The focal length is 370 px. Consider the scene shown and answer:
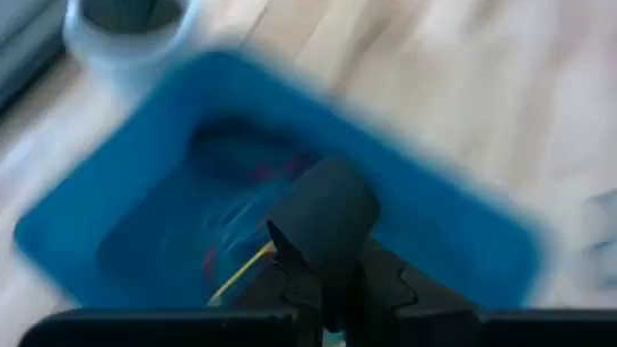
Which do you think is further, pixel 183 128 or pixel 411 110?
pixel 411 110

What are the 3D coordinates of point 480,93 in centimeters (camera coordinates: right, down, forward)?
(16.2, -7.6, 34.9)

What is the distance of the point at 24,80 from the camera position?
1.054 feet

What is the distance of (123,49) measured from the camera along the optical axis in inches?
10.04

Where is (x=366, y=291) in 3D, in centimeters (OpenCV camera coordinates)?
(1.1, 2.2, 6.9)

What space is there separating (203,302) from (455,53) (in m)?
0.325

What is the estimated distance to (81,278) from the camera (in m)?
0.234

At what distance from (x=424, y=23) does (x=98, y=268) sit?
37.6cm

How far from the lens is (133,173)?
264 millimetres

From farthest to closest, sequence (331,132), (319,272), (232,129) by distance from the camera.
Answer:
(232,129) > (331,132) > (319,272)

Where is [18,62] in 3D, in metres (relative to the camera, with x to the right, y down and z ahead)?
(-0.270, -0.103, 0.327)

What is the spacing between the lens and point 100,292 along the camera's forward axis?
234mm

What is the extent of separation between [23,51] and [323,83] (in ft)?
0.942

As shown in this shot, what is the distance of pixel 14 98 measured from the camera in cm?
31.8

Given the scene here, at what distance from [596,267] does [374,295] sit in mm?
308

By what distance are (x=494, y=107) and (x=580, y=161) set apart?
0.274 feet

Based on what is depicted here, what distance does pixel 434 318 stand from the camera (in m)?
0.045

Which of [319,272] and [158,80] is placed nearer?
[319,272]

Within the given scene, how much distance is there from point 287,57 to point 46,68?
22.8cm

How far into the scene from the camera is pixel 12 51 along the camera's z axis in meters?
0.333

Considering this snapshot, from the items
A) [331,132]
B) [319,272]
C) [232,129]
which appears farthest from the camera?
[232,129]

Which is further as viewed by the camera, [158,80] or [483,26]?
[483,26]

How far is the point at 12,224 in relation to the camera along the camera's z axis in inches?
10.82
